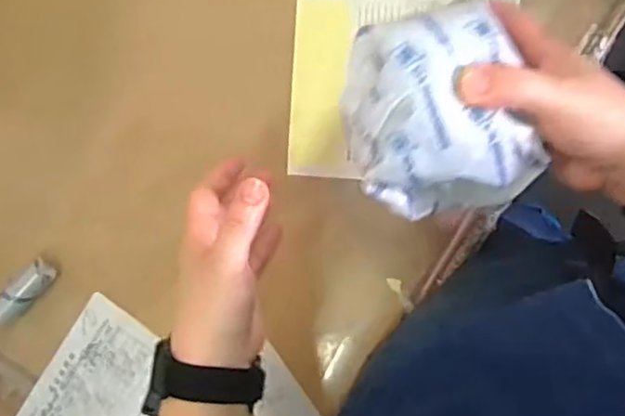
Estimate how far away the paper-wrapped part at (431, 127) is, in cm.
36.7
